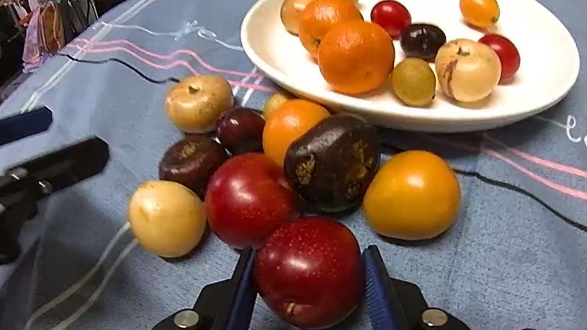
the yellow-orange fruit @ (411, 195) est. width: 4.0 cm
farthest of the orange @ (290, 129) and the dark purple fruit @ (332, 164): the orange
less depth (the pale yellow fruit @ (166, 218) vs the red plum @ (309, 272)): the red plum
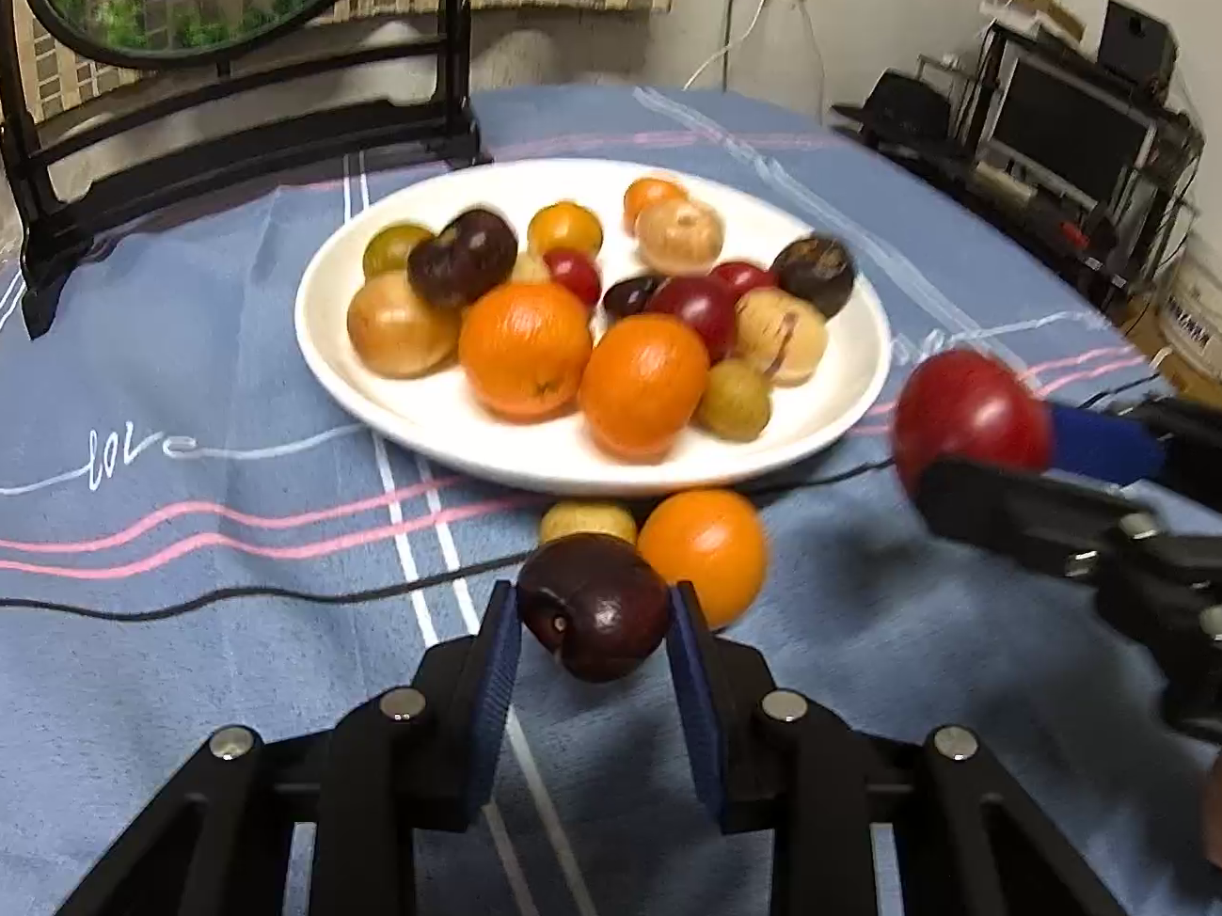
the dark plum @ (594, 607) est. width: 3.2 cm
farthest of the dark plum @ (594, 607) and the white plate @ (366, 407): the white plate
